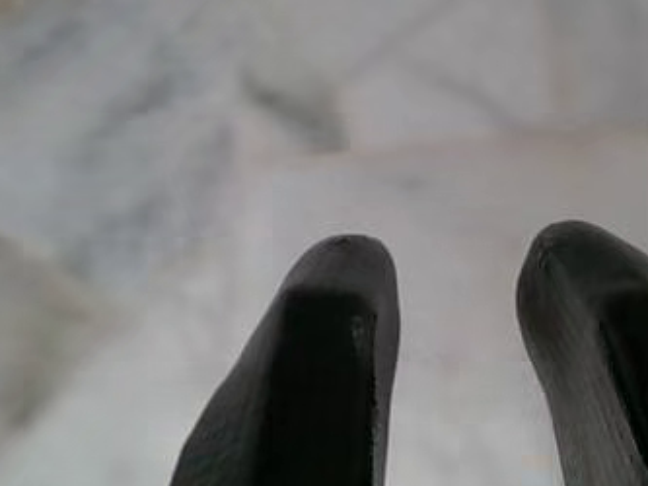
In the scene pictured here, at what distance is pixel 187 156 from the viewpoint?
794mm

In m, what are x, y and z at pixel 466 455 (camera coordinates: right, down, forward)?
(0.123, 0.183, 0.680)

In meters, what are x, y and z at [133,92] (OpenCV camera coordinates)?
(-0.190, -0.152, 0.814)

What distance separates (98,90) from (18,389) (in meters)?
0.316

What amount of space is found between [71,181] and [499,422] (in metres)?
0.487

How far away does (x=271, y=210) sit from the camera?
2.496 feet

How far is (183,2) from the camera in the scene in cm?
80.4

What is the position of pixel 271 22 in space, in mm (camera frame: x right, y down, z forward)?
(-51, -217, 779)

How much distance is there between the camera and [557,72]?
70.4 centimetres

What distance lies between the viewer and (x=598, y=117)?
0.690 metres

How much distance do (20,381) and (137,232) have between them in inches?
7.85

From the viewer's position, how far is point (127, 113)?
2.677 ft

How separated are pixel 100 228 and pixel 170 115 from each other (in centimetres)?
13.5

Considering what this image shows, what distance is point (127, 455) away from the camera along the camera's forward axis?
32.11 inches

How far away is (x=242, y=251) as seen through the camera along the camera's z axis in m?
0.771

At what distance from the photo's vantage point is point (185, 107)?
0.797 metres

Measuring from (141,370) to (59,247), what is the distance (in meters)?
0.152
